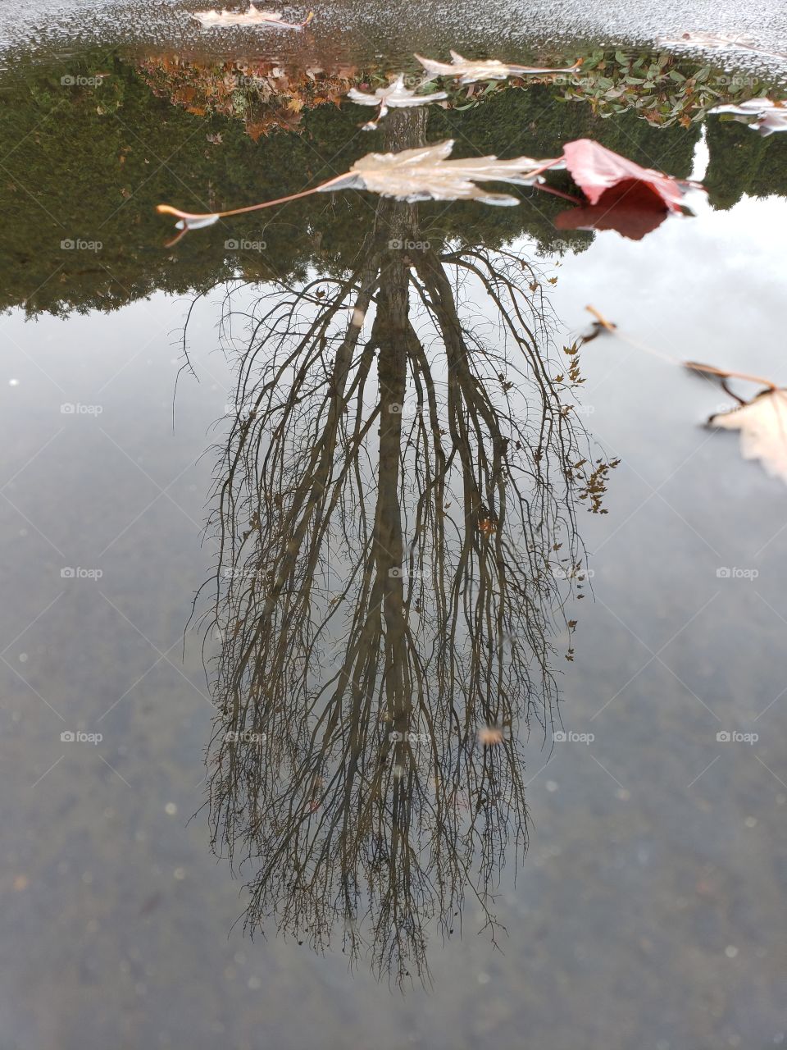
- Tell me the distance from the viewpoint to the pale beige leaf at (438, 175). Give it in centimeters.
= 41.9
